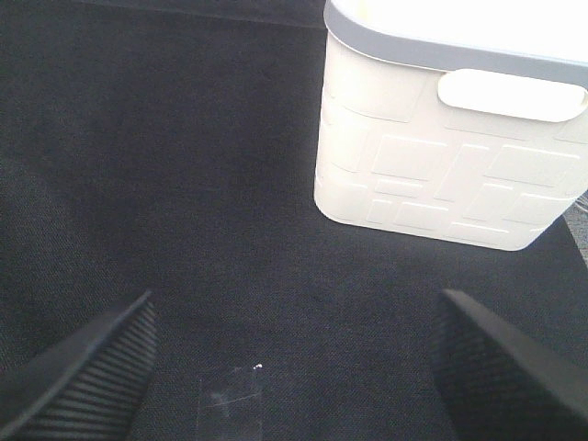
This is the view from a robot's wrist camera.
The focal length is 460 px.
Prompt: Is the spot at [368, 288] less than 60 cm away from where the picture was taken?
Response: Yes

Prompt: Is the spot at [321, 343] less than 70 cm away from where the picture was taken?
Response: Yes

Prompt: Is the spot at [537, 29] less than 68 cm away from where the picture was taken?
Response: Yes

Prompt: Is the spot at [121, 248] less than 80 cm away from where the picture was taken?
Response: Yes

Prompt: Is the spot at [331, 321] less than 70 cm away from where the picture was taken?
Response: Yes

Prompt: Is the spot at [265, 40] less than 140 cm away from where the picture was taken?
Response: Yes

